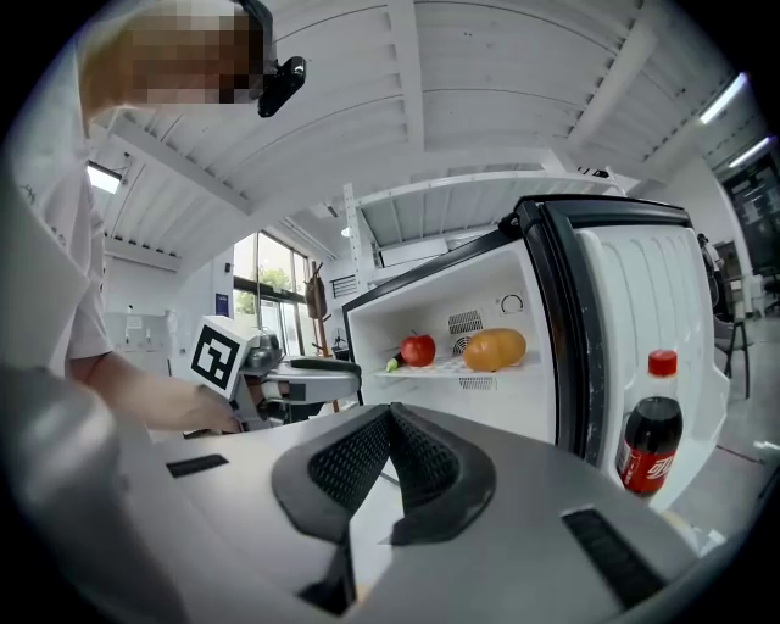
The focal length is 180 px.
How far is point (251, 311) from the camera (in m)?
3.636
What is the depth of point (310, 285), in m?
1.143
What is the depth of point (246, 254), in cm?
353.9
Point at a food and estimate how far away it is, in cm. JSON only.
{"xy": [494, 350], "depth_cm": 23.2}
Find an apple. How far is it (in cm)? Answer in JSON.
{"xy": [418, 350], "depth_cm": 39.0}
